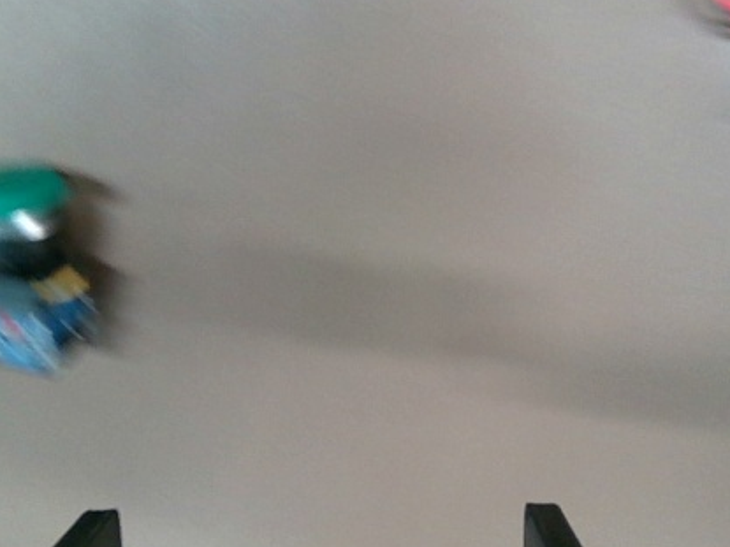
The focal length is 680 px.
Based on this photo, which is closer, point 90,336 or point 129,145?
point 129,145

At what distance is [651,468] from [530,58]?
0.521ft

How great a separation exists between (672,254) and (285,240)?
137 millimetres

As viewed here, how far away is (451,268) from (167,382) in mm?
137

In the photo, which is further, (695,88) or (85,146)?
(85,146)

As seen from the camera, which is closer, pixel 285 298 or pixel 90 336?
pixel 285 298

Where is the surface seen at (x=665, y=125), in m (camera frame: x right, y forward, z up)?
(0.094, 0.212, 0.046)

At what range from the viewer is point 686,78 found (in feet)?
0.674

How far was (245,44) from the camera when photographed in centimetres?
23.4

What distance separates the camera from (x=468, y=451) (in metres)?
0.274

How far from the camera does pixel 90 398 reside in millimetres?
312

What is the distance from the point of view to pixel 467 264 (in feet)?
0.803

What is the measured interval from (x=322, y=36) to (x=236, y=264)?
0.306 feet

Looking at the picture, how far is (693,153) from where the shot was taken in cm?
21.3

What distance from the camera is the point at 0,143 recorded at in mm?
273

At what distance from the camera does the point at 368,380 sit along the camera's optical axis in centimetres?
27.2

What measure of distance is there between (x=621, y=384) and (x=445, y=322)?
0.222 ft

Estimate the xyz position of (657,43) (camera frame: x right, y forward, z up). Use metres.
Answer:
(0.088, 0.204, 0.070)

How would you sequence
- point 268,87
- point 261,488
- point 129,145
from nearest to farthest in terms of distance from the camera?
point 268,87 < point 129,145 < point 261,488

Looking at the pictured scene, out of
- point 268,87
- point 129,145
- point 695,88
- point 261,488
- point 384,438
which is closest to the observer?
point 695,88

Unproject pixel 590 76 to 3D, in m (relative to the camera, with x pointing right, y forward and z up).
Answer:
(0.071, 0.212, 0.062)

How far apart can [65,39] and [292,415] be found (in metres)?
0.171

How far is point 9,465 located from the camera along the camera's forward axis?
34.1 cm
